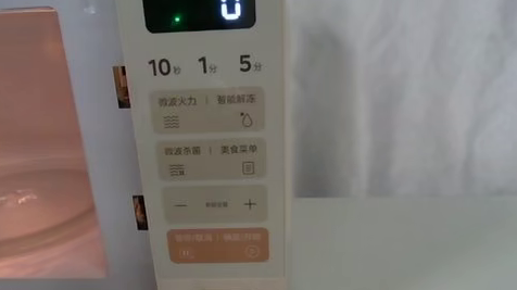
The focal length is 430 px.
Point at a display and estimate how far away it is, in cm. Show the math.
Location: (210, 2)
Opposite edges: (143, 6), (254, 0)
Span in pixels = √((254 - 143)² + (6 - 0)²) = 111 px
Physical span ≈ 5.2 cm
Distance from the camera = focal length · physical span / span in pixels = 430 · 5.2 / 111 = 20.1 cm
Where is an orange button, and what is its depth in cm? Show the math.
Location: (210, 244)
Opposite edges: (168, 246), (268, 244)
Span in pixels = √((268 - 168)² + (246 - 244)²) = 100 px
Physical span ≈ 5.9 cm
Distance from the camera = focal length · physical span / span in pixels = 430 · 5.9 / 100 = 25.4 cm
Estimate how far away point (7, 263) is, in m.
0.322
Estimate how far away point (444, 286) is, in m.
0.350
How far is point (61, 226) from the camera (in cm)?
36.3
